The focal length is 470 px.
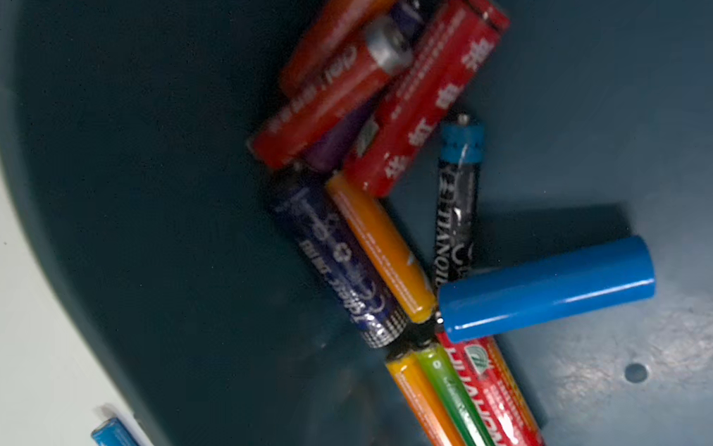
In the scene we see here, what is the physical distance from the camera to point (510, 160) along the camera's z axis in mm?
112

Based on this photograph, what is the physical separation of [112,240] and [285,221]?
3.9cm

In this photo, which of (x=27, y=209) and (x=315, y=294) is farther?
(x=315, y=294)

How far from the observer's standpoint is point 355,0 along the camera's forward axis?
0.331 feet

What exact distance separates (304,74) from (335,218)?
0.106 feet

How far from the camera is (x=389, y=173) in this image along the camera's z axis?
0.382 ft

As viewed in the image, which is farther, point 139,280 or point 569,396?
point 569,396

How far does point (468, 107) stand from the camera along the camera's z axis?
0.113m

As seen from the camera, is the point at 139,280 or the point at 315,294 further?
the point at 315,294

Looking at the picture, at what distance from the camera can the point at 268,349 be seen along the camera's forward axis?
11.8cm

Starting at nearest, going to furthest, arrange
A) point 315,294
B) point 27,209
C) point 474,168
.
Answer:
point 27,209 → point 474,168 → point 315,294

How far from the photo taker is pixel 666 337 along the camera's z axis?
10.7cm

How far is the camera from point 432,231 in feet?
0.420

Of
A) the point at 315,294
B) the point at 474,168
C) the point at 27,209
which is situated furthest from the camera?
the point at 315,294

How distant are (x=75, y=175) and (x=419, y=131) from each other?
0.210 feet

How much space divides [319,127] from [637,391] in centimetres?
10.5

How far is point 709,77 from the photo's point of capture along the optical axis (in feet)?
0.289

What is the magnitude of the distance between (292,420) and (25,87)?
0.080 meters

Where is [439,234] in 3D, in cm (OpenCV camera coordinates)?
(2.2, 0.3, 11.8)

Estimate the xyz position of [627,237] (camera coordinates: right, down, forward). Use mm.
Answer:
(62, 3, 99)

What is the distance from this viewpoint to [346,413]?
132mm

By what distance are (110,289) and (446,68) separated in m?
0.075

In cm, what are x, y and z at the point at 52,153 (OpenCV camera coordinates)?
(-4.6, -0.9, 8.7)
